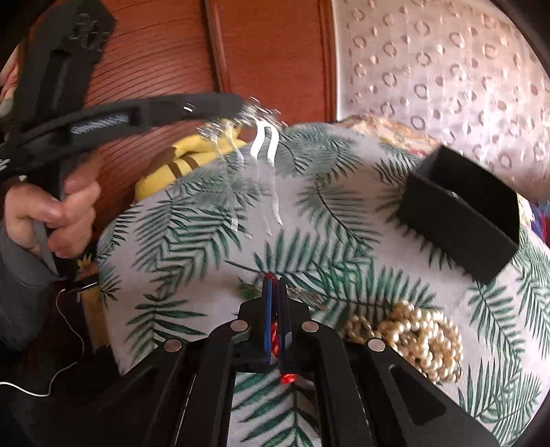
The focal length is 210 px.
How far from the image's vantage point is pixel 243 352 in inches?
2.73

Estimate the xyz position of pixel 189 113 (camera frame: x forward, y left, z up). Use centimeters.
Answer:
(10.5, 5.0, 7.0)

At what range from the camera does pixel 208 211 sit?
0.776ft

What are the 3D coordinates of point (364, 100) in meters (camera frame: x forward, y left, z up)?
(1.712, -0.930, 1.342)

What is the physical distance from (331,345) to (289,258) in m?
0.12

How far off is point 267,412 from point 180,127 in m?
0.86

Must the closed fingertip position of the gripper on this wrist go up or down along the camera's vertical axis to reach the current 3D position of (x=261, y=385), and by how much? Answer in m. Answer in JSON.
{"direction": "down", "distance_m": 0.062}

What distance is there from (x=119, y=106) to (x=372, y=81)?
226.5cm

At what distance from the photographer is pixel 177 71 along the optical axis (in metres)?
0.55

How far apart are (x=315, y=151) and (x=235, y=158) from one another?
12.8cm

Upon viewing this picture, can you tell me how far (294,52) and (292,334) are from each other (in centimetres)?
118.3

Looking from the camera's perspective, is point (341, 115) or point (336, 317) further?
point (341, 115)

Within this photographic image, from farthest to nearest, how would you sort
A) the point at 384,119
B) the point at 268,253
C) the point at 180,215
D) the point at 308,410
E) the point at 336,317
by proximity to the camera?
the point at 384,119, the point at 180,215, the point at 268,253, the point at 336,317, the point at 308,410

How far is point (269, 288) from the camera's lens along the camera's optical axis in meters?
0.11

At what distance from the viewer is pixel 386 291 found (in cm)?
14.3

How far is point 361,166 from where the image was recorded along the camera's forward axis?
0.27m

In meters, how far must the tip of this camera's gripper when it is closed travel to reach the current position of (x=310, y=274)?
0.04

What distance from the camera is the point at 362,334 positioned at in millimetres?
122

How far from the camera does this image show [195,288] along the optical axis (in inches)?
6.58

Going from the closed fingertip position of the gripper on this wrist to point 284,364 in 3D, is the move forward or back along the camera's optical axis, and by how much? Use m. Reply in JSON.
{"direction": "back", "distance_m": 0.064}

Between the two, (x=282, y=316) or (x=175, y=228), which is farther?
(x=175, y=228)

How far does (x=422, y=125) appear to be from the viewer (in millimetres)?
1413

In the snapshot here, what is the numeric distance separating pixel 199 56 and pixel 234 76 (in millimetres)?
177

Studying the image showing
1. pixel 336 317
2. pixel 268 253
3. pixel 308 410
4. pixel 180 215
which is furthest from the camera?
pixel 180 215

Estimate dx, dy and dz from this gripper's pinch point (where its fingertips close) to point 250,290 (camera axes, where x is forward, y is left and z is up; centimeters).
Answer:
(3.2, 2.0, -0.9)

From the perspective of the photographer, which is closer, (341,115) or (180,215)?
(180,215)

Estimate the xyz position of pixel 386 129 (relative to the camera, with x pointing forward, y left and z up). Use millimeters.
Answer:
(1034, -679, 619)
